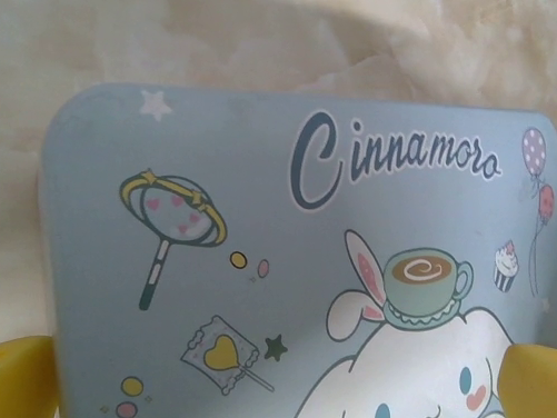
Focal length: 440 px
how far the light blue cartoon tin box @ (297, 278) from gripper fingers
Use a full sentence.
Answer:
Distance from the claw tips to the light blue cartoon tin box @ (297, 278) is estimated at 18 mm.
